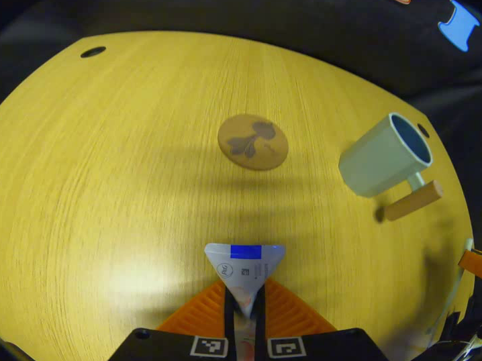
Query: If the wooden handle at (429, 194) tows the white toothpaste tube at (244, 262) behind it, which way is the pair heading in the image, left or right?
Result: right
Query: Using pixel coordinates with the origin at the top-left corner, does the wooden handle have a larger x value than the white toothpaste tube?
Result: yes
